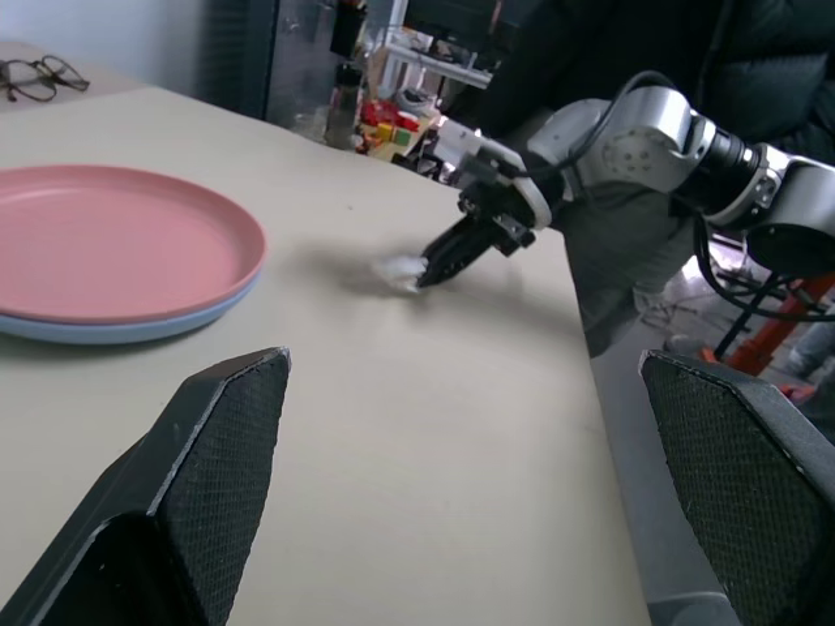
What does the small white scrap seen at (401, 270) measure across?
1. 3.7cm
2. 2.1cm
1. 3.7cm
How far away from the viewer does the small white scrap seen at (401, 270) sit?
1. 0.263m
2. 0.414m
2. 0.414m
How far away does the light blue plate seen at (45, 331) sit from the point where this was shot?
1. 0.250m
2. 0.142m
1. 0.250m
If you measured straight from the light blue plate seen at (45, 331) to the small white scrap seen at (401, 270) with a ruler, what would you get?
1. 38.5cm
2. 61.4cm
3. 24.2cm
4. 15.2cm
3. 24.2cm
